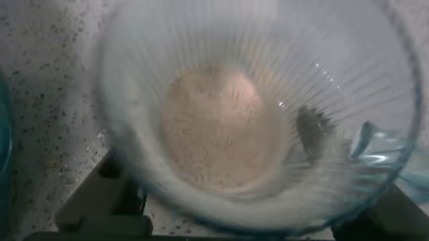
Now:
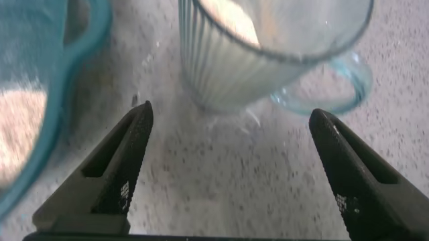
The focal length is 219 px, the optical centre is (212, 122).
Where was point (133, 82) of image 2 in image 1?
[88, 161]
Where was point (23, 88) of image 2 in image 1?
out of view
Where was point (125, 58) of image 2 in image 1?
[77, 132]
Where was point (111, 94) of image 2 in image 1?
[61, 181]
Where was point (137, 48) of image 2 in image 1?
[90, 118]
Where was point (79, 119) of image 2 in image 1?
[19, 220]
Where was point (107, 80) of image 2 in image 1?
[55, 163]
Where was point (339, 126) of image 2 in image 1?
on the gripper
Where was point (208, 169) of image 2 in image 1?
out of view
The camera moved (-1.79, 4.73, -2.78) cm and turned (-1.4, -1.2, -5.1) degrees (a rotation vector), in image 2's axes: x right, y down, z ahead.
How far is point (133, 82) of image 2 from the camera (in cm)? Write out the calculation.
Match in image 1: (88, 161)
Lens distortion: small
Without the rotation = (88, 161) rotated by (1.4, 1.2, 5.1) degrees = (92, 144)
Shift in y = 144 - 82 = 62 px
Pixels from centre = 144 - 122 = 22 px
Depth = (focal length · move down - pixels from centre · move ahead) / shift = (219 · 4.73 - 22 · (-2.78)) / 62 = (1035.87 - (-61.16)) / 62 = 1097.03 / 62 = 17.7 cm
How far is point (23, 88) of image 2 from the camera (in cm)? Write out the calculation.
Match in image 1: out of view, so can't triangulate
Estimated depth ≈ 15.3 cm
